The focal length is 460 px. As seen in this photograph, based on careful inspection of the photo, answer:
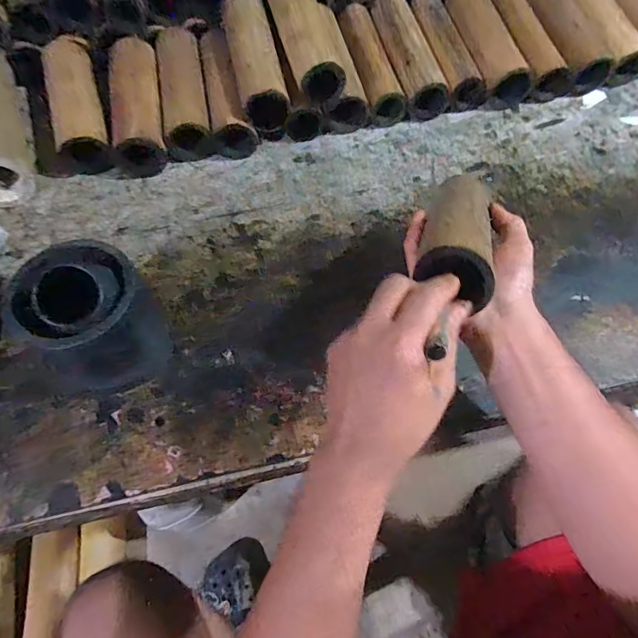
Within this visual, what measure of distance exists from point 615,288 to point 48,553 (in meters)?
0.913

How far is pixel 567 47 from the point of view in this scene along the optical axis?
0.592 m

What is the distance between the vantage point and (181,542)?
86.9 cm

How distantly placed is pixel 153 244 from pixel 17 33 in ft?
1.088

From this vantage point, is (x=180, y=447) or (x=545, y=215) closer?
(x=180, y=447)

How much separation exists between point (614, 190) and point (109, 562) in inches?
37.74

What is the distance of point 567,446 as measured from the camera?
315 millimetres

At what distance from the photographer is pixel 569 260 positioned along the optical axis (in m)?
0.494

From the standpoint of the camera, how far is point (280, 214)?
1.759ft

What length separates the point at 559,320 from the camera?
46.9cm

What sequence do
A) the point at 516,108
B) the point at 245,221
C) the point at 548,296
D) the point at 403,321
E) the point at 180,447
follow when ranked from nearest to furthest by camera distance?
the point at 403,321
the point at 180,447
the point at 548,296
the point at 245,221
the point at 516,108

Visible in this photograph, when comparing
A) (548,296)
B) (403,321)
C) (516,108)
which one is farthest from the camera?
(516,108)

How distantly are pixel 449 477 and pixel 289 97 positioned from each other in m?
0.729

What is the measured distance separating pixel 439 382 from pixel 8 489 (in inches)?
15.05

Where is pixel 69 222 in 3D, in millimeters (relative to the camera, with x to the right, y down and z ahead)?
(-282, -108, 545)

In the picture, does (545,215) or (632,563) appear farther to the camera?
(545,215)

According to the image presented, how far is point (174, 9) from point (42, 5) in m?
0.156

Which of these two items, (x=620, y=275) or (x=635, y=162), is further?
(x=635, y=162)

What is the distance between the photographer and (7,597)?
2.413 feet

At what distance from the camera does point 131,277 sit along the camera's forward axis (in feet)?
1.296

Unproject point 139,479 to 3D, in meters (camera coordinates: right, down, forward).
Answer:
(-0.156, 0.140, 0.405)

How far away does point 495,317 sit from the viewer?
34.9cm

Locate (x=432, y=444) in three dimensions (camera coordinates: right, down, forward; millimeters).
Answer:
(228, 252, 908)
